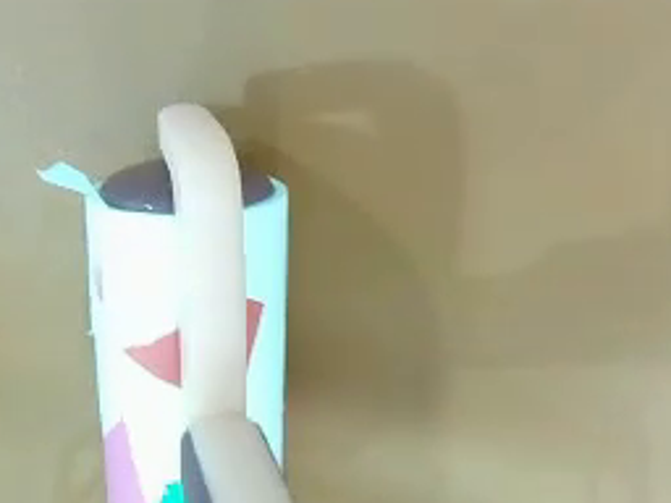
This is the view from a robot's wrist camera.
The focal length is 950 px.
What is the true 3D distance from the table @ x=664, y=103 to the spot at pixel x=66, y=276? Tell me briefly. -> Around 17.2 centimeters, point to point.
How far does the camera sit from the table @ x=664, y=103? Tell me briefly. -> About 21.5 centimeters.
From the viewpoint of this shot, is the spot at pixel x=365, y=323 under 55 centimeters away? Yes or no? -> Yes.
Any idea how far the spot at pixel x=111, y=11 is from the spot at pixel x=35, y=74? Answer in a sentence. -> The distance is about 3.0 centimeters.
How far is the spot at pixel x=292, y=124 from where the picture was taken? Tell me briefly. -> 23.7 centimeters.
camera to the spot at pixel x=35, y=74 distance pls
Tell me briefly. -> About 24.7 centimeters.
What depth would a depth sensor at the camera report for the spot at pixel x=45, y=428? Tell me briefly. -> About 29.5 centimeters from the camera.
